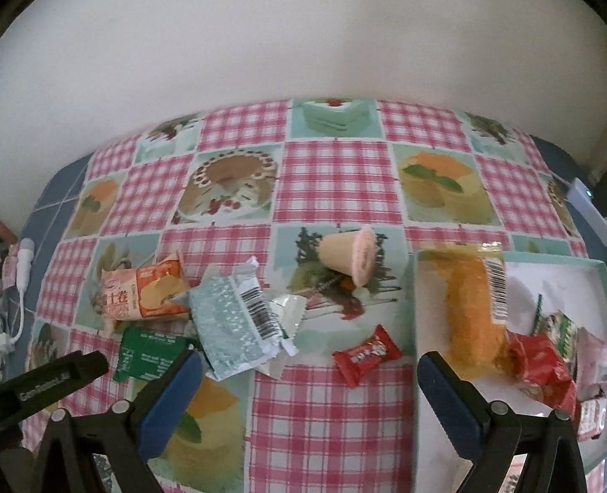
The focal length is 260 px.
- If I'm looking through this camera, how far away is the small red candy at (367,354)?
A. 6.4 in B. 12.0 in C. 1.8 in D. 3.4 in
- A
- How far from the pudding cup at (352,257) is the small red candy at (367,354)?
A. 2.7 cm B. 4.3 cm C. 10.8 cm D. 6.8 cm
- D
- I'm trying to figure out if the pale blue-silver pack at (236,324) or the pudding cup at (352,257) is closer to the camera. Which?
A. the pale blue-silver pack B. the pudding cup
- A
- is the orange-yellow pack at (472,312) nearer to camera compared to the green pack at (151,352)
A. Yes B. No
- A
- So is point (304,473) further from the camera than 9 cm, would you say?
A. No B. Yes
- B
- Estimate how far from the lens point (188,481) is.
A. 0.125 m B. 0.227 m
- A
